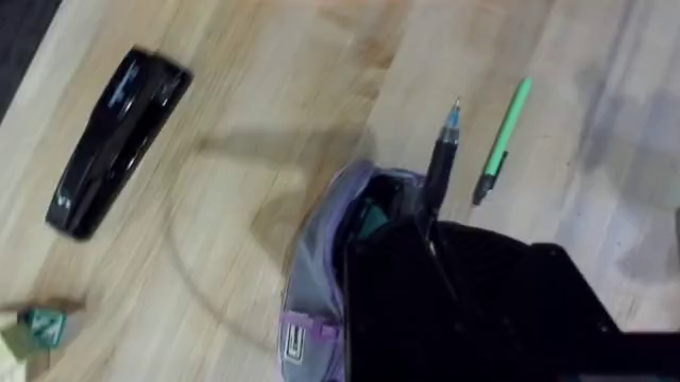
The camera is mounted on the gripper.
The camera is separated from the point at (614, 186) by 16.4 in.
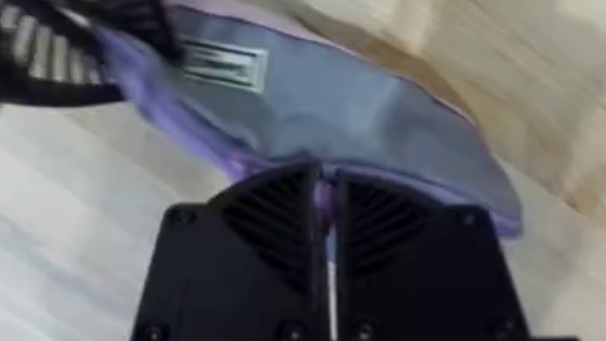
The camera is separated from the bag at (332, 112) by 8.5 in.
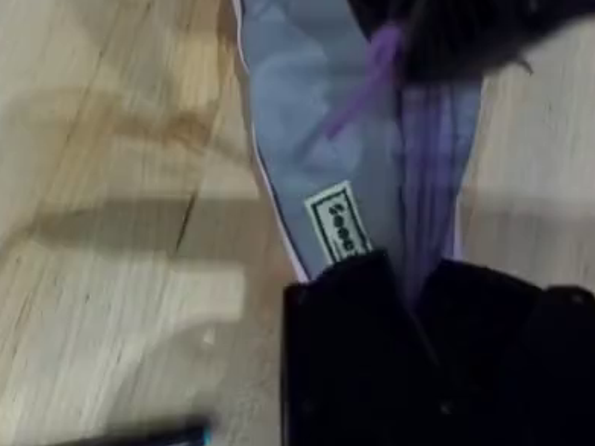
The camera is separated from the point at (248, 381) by 10.2 in.
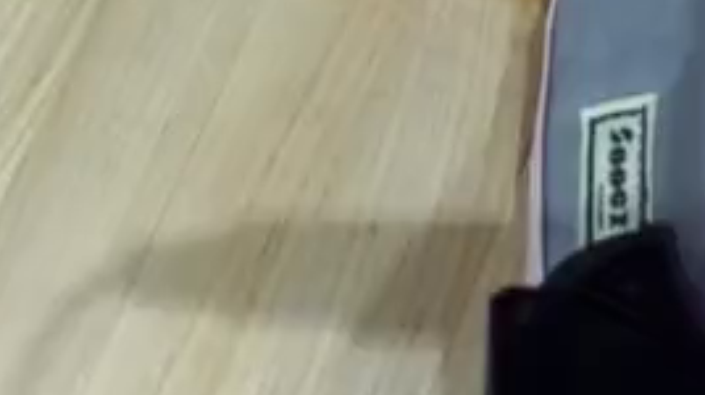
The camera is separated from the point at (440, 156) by 11.1 in.
